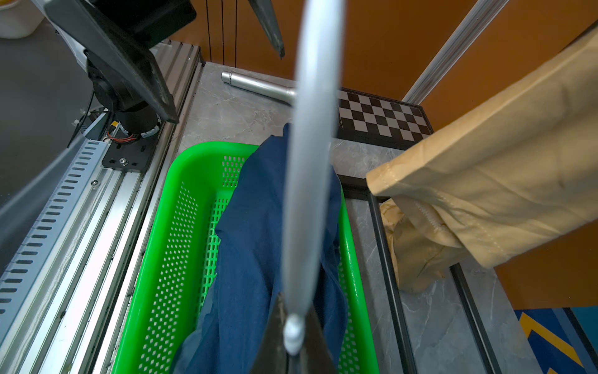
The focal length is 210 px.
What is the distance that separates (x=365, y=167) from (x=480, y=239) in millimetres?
393

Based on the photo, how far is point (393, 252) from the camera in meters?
0.41

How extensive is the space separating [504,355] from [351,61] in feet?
2.37

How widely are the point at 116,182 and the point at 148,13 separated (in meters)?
0.31

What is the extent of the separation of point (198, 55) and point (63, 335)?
2.016ft

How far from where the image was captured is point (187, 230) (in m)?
0.32

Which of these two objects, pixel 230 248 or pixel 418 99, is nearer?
pixel 230 248

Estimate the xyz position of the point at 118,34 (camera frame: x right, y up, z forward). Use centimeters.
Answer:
(-12.2, 9.6, 14.6)

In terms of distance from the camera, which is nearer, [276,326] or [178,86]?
[276,326]

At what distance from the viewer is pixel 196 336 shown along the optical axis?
261 mm

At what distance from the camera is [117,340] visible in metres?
0.28

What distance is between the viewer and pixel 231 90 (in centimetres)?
55.0

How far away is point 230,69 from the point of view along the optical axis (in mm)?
587

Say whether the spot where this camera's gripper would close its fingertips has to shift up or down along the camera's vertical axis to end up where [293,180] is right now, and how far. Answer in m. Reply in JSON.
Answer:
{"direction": "up", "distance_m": 0.051}

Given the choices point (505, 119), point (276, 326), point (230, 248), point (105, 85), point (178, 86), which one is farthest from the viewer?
point (178, 86)

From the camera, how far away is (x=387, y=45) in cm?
61.1

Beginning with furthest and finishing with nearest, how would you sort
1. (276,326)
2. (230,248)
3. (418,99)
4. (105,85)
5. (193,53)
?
(418,99) > (193,53) > (105,85) > (230,248) > (276,326)

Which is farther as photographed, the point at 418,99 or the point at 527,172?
the point at 418,99

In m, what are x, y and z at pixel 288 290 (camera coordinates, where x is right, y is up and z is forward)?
(-0.002, -0.038, 0.079)

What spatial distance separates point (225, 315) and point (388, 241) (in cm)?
33.4

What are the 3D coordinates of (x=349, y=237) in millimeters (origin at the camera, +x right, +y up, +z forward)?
(84, -76, 310)

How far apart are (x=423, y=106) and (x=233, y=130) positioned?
651 millimetres

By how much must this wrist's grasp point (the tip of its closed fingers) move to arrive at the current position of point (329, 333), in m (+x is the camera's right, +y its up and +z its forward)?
(0.031, -0.069, 0.083)

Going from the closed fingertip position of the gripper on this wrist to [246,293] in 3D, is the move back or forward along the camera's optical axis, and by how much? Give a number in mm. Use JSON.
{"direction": "forward", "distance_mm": 103}

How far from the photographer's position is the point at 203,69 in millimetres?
566

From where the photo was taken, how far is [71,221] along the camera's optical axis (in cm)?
32.1

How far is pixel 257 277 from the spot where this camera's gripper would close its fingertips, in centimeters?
12.1
